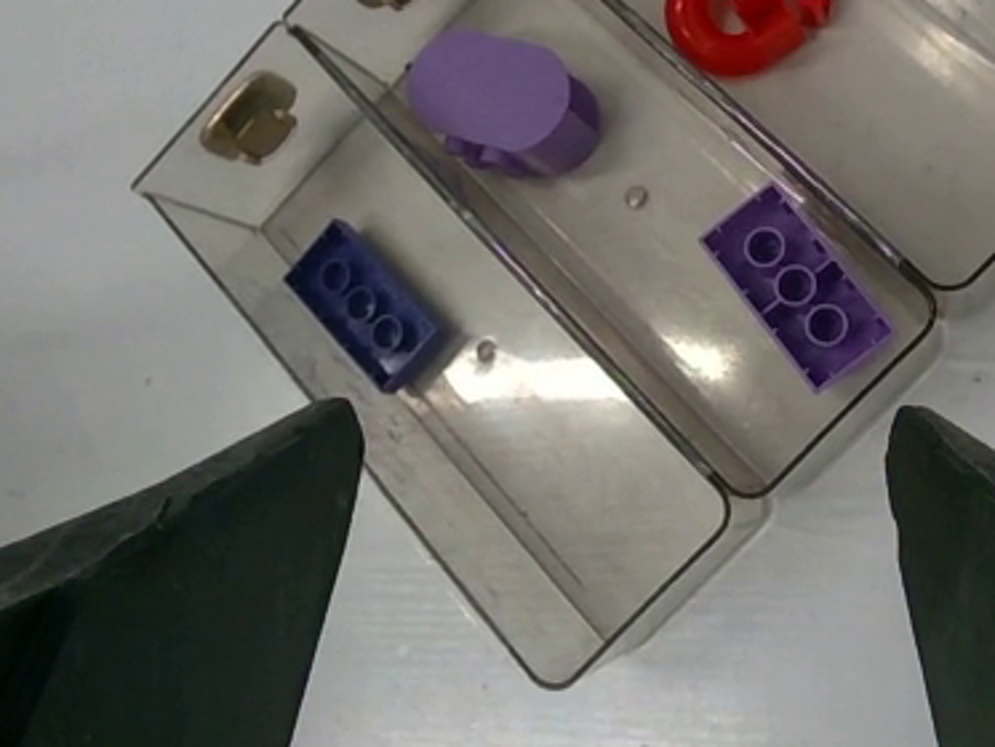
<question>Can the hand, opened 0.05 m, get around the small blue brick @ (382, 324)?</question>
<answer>yes</answer>
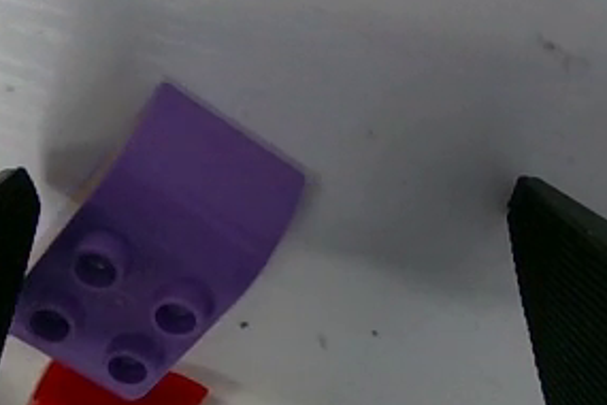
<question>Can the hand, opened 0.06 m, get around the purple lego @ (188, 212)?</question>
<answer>yes</answer>
